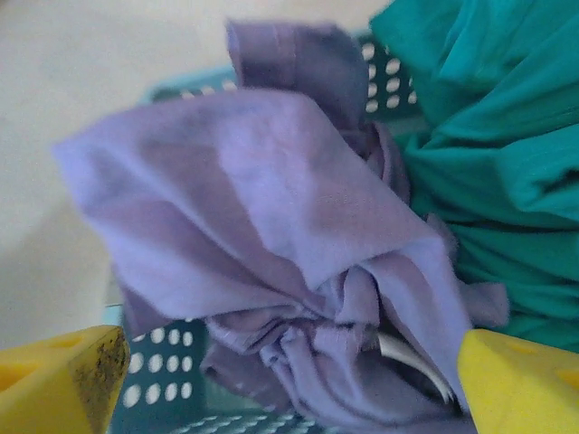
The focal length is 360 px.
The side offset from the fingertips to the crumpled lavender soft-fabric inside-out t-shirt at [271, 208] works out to 7 mm left.
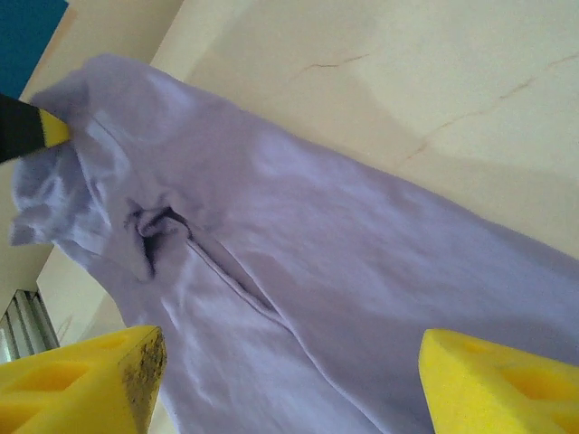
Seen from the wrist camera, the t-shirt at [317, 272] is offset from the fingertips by 17 mm right.
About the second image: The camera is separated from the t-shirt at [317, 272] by 241 mm.
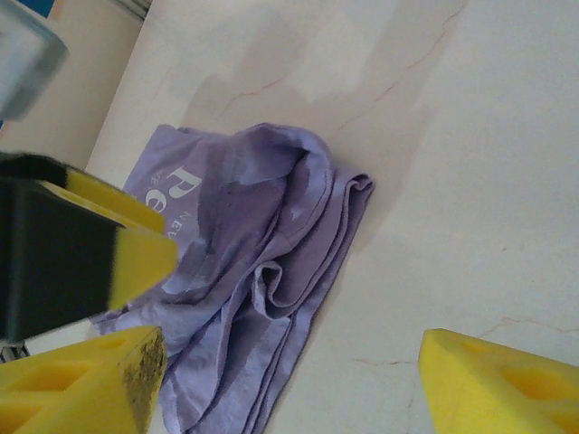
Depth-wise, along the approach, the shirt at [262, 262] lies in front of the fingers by 127 mm.
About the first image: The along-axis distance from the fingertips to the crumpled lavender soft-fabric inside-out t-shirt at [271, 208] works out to 45 mm.
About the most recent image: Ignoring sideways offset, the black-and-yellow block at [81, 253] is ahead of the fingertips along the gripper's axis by 44 mm.
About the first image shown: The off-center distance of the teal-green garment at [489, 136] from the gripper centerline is 70 mm right.
